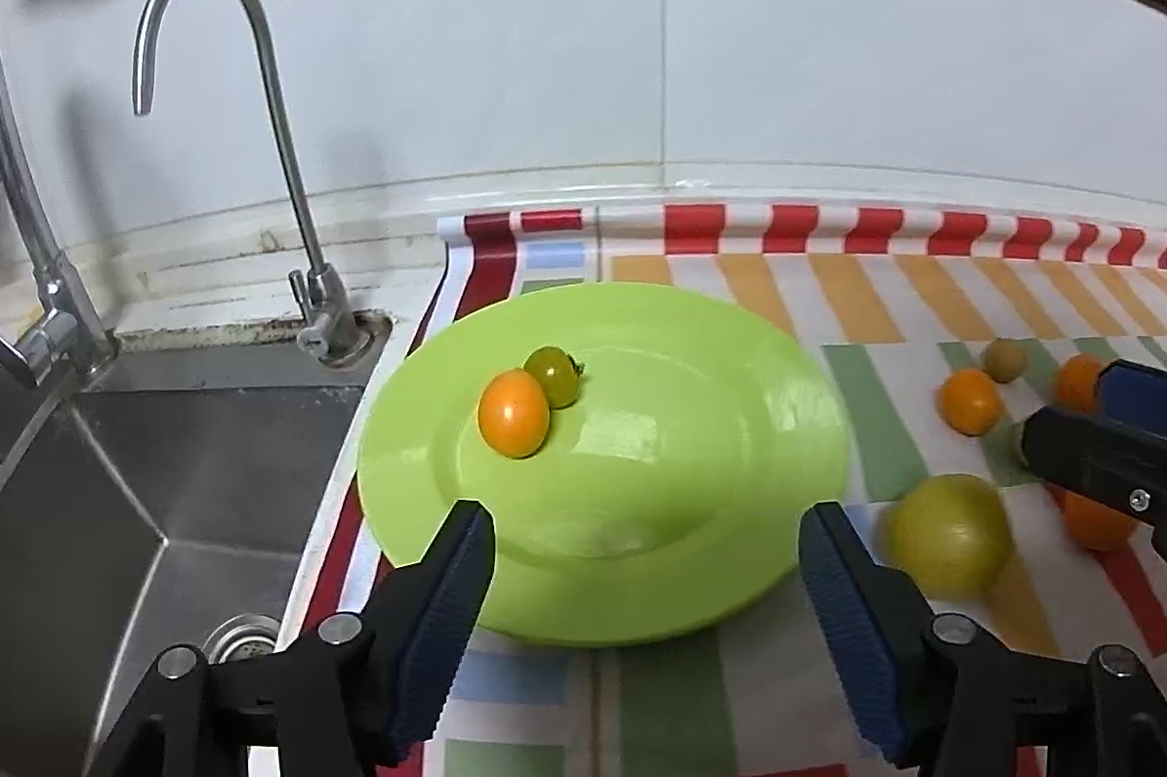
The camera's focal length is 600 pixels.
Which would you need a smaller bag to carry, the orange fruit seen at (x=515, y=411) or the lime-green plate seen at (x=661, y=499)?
The orange fruit.
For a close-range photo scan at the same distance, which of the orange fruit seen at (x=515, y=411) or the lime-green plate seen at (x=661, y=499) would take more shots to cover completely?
The lime-green plate.
